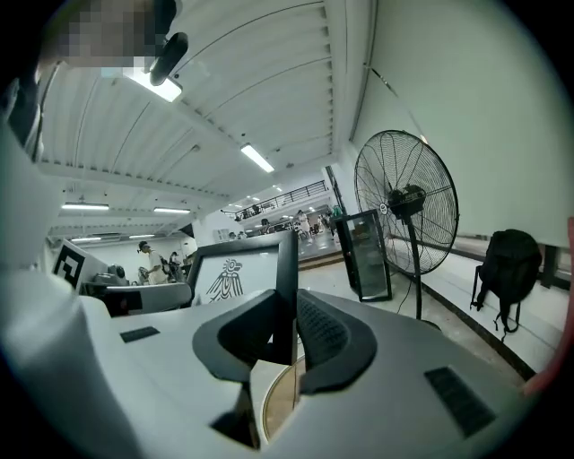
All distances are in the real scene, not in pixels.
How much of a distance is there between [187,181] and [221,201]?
5.103 feet

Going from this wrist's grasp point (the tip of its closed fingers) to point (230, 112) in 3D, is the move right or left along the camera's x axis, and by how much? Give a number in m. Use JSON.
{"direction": "left", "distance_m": 0.794}

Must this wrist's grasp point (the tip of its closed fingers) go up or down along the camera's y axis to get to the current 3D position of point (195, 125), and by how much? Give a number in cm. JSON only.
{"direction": "up", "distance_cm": 136.8}

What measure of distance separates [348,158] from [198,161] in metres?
3.031

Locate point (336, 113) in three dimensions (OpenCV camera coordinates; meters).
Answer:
(0.829, -1.880, 1.820)

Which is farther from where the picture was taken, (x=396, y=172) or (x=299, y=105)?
(x=299, y=105)

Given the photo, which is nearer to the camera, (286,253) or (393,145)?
(286,253)

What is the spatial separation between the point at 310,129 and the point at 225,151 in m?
1.709

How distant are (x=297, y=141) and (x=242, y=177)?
5.741 feet

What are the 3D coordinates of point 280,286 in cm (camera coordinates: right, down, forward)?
(-0.6, 5.2, 10.9)

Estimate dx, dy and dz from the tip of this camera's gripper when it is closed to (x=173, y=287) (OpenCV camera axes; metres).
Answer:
(-0.116, 0.014, 0.007)

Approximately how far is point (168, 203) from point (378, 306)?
17.185ft

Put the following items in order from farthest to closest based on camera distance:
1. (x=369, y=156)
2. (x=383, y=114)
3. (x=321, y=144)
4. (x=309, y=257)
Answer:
1. (x=309, y=257)
2. (x=321, y=144)
3. (x=383, y=114)
4. (x=369, y=156)

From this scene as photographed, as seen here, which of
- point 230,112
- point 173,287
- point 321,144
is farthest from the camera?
point 321,144

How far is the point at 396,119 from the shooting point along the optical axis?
948mm

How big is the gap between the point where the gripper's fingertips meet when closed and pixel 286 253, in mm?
31

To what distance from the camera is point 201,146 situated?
1904 mm

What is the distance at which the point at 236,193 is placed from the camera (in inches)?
172.14

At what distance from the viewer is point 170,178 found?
7.636ft

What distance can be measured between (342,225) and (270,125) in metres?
2.004

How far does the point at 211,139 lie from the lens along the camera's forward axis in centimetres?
184.5

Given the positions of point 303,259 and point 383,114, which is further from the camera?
point 303,259

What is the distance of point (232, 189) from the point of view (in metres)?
4.032

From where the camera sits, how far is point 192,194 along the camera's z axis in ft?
10.341

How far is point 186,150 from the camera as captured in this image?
182.4 centimetres

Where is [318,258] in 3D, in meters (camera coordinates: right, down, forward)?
(0.832, 0.882, 3.479)

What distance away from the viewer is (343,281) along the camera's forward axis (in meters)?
2.064
